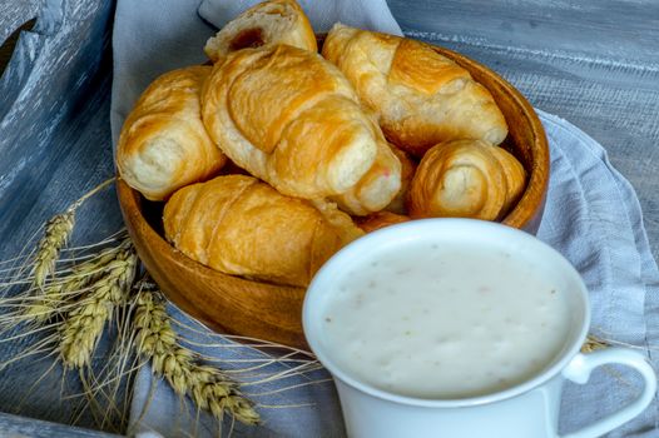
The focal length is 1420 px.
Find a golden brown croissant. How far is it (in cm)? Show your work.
Pixel: (256, 230)
Edge pixels: (163, 213), (358, 235)
Size in the image = sqrt((358 - 163)^2 + (235 - 213)^2) = 196 px
Actual size ≈ 9.5 cm
Distance = focal length * actual size / size in the image = 1420 * 9.5 / 196 = 68.8 cm
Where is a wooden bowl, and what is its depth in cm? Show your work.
Pixel: (280, 299)
Edge pixels: (167, 295), (546, 142)
Size in the image = sqrt((546 - 167)^2 + (295 - 142)^2) = 409 px
Actual size ≈ 19.9 cm
Distance = focal length * actual size / size in the image = 1420 * 19.9 / 409 = 69.1 cm
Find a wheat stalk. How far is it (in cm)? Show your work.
Pixel: (186, 363)
Edge pixels: (135, 309), (244, 423)
Size in the image = sqrt((244 - 135)^2 + (423 - 309)^2) = 158 px
Actual size ≈ 7.9 cm
Distance = focal length * actual size / size in the image = 1420 * 7.9 / 158 = 71.0 cm
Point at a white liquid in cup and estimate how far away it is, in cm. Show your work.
Pixel: (445, 320)
Edge pixels: (322, 320), (568, 318)
Size in the image = sqrt((568 - 322)^2 + (320 - 318)^2) = 246 px
Actual size ≈ 10.1 cm
Distance = focal length * actual size / size in the image = 1420 * 10.1 / 246 = 58.3 cm
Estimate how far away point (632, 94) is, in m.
0.92
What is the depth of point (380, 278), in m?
0.60
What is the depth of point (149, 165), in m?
0.71
